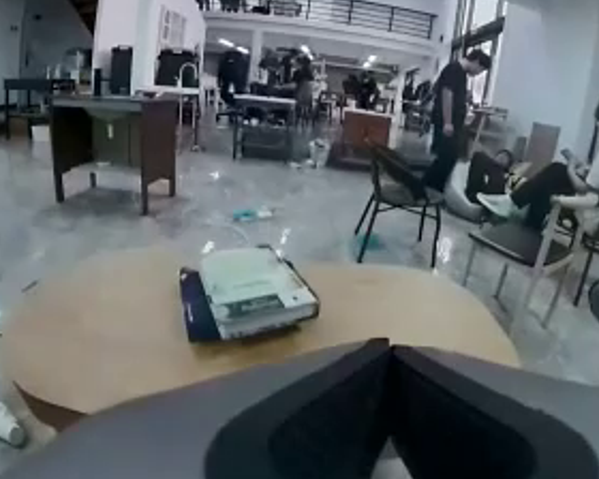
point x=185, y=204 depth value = 2.5 m
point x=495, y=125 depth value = 4.2 m
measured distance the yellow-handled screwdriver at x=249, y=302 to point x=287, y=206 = Not visible
